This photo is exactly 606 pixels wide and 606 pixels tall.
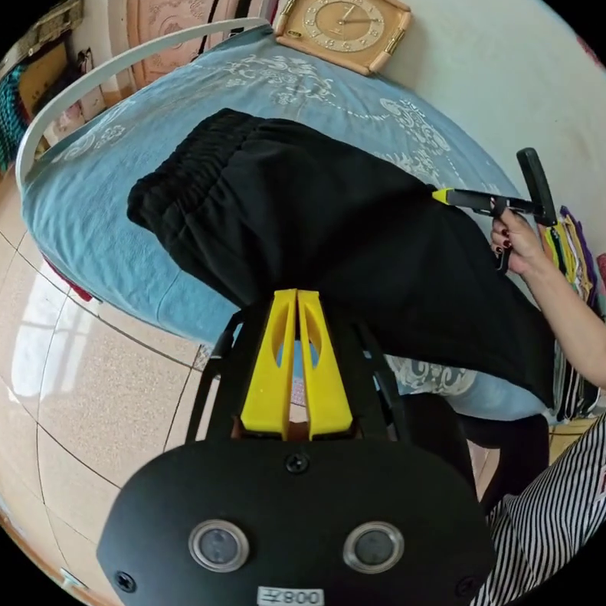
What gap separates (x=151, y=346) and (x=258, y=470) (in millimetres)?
1380

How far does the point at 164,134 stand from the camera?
0.332 m

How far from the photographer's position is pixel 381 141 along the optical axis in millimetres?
524

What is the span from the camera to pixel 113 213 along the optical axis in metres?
0.274

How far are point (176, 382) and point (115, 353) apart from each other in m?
0.445

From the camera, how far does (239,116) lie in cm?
32.4

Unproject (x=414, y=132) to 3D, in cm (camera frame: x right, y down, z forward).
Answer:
(43.7, -66.1, 61.0)

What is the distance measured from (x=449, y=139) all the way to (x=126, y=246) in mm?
1283

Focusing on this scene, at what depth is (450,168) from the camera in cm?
61.5

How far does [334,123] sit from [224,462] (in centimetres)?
72.4

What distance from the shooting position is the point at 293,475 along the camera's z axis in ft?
0.149

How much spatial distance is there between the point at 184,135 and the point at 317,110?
400 mm

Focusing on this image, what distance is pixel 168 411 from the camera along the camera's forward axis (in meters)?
1.020

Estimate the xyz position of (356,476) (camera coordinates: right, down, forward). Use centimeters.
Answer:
(1.4, 4.6, 4.5)

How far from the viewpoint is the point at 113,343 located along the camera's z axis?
99.2 centimetres

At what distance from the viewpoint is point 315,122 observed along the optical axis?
0.469 m

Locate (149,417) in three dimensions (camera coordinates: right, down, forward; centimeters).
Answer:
(-91.0, 68.8, 96.9)
